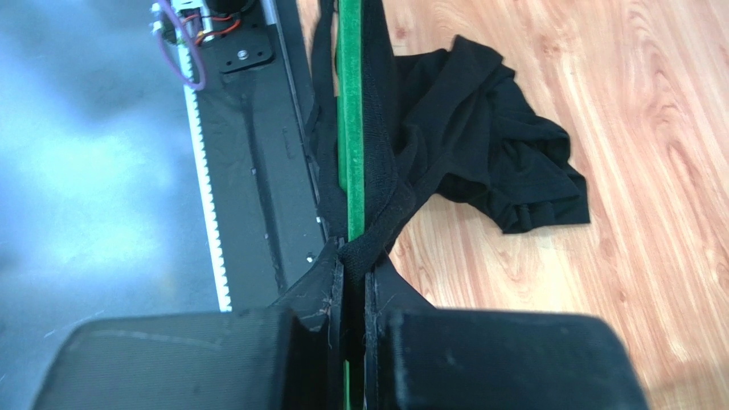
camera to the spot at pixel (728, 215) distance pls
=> 36.3 cm.
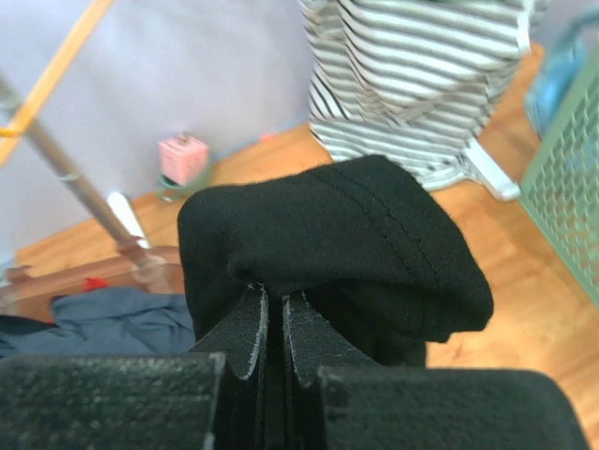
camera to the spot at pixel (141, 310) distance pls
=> 55.5 cm.
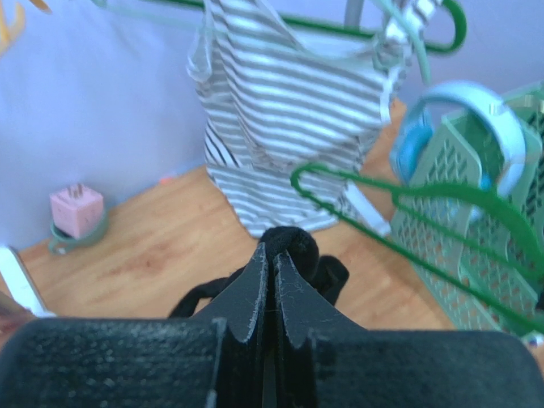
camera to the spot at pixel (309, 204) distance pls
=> 69.7 cm.
